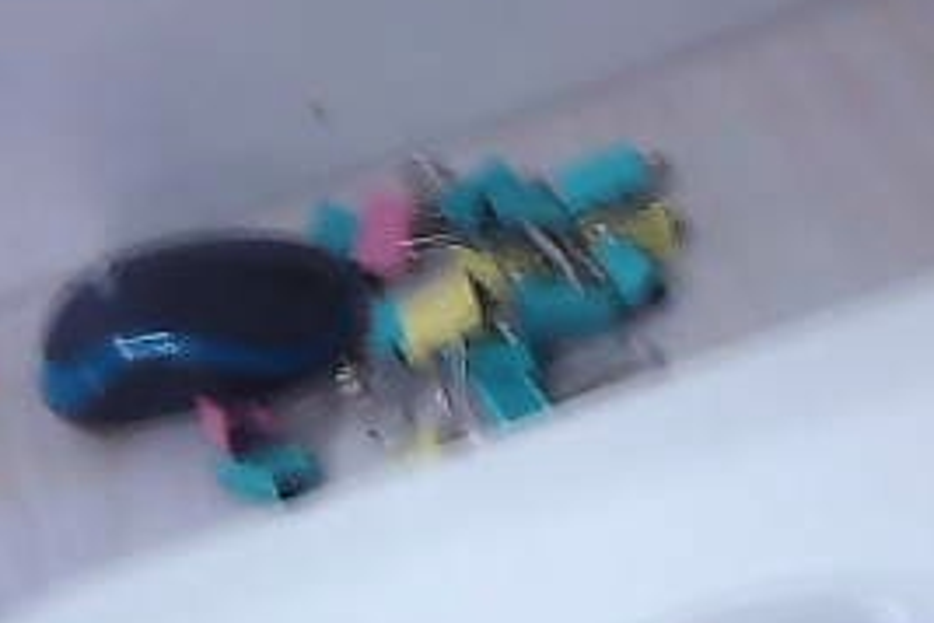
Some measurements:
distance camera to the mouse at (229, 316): 45.1 cm
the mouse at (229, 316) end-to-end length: 9.7 cm
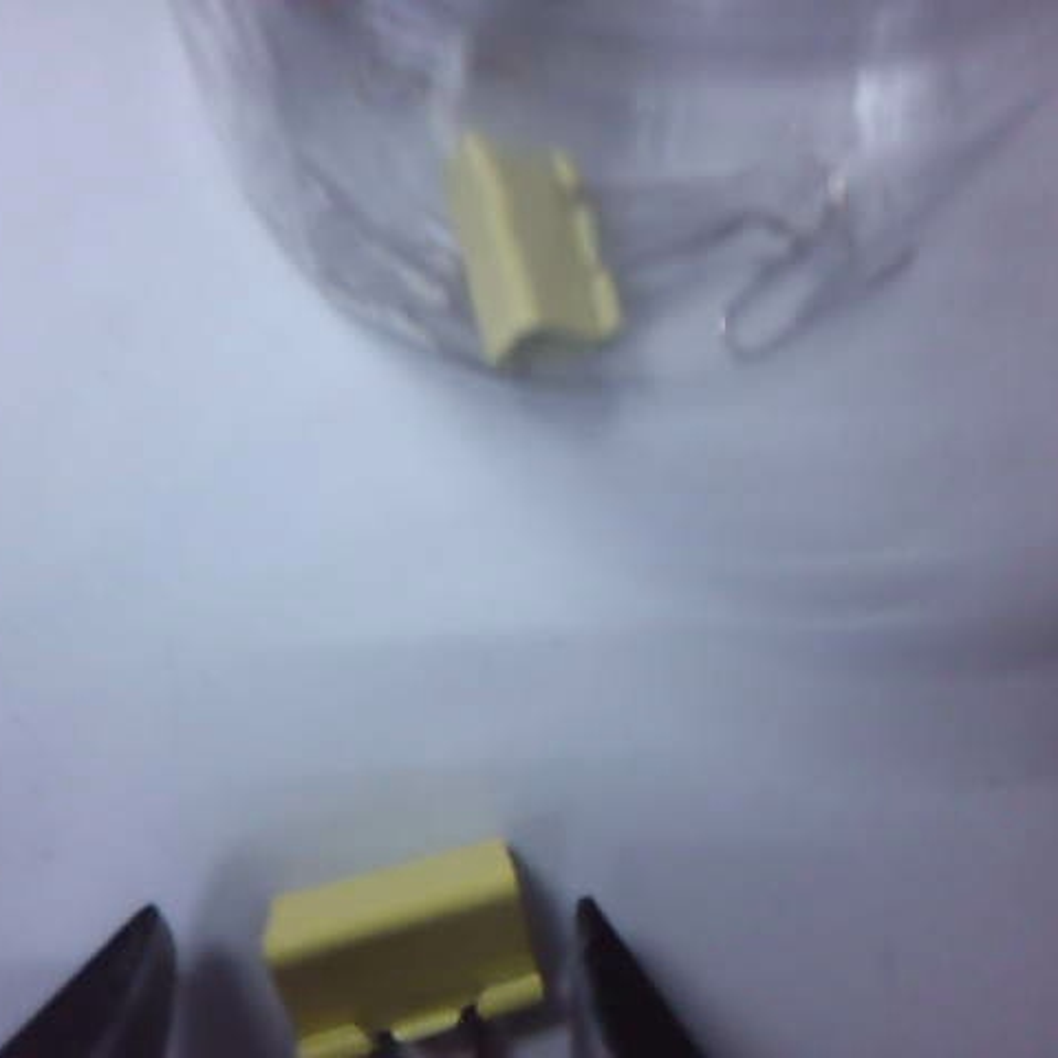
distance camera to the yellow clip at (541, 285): 11.6 cm
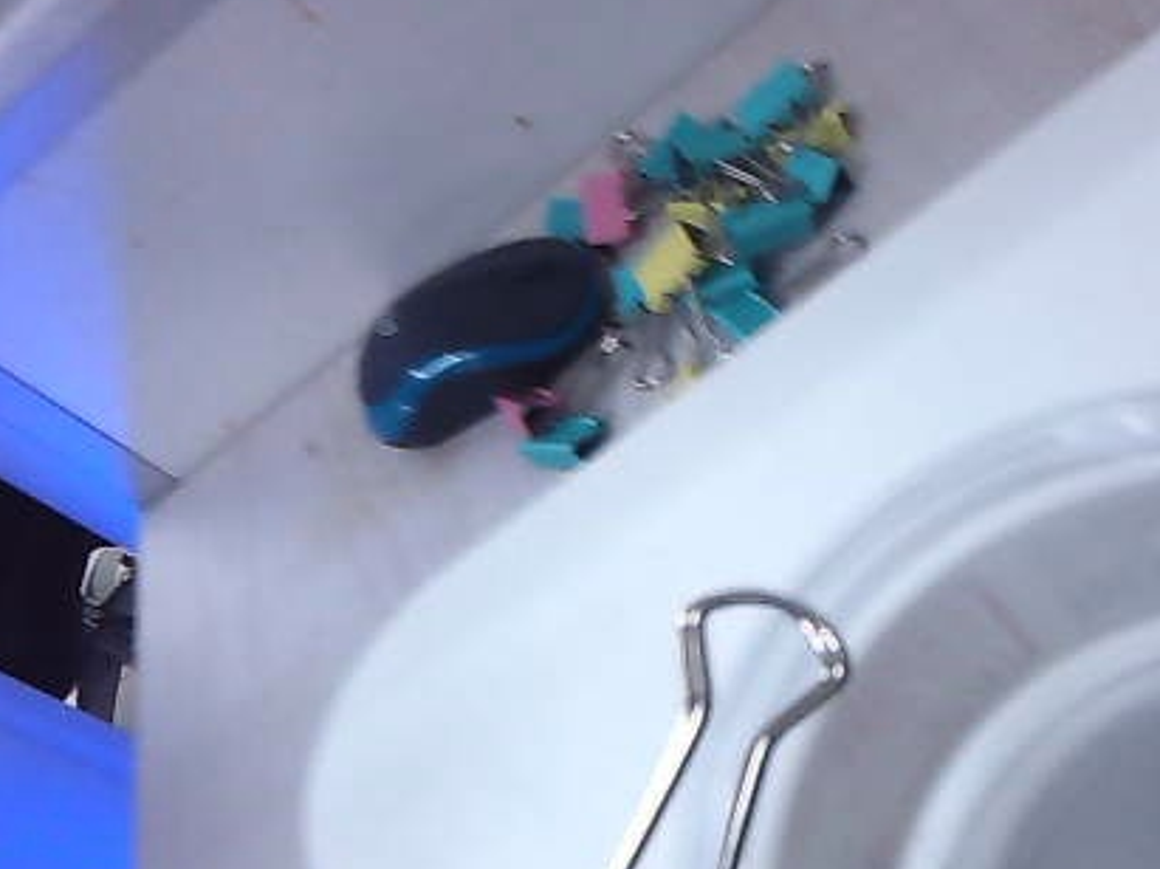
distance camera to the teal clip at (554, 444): 40.4 cm
